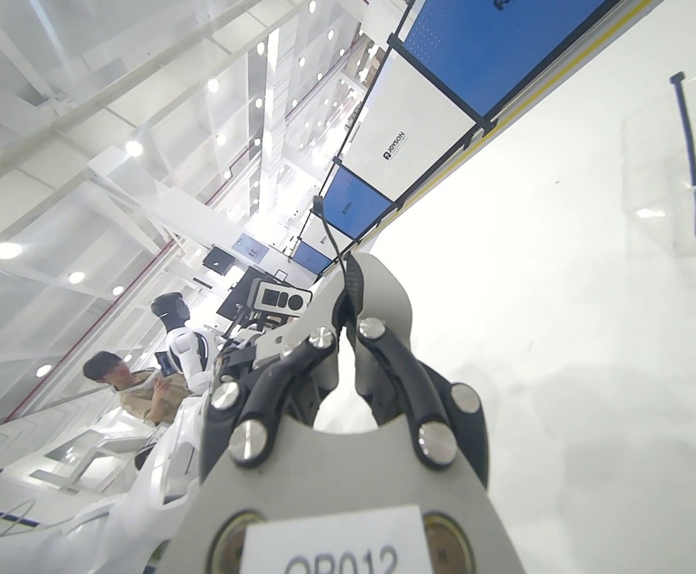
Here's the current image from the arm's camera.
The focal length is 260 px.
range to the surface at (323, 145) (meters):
7.61
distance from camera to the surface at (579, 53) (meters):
1.51
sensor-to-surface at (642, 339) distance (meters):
0.13
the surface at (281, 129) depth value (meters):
7.37
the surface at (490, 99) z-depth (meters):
1.99
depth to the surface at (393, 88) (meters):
2.18
